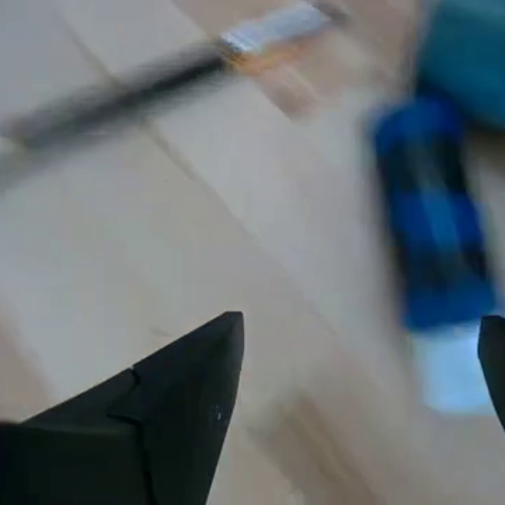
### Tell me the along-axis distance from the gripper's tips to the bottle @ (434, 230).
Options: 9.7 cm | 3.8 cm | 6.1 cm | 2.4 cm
3.8 cm

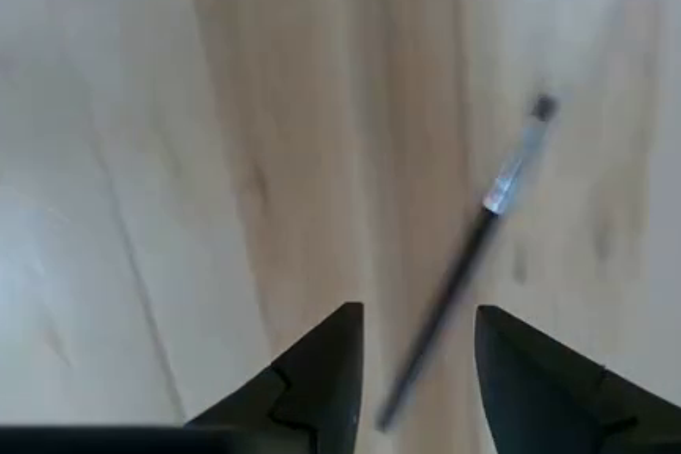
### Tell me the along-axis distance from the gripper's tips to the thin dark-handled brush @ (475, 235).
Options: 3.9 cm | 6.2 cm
6.2 cm

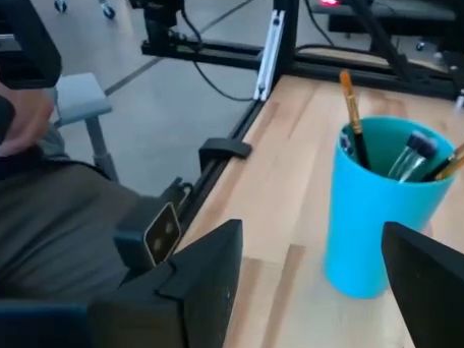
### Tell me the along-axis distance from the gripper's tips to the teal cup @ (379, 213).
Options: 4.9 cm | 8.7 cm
8.7 cm

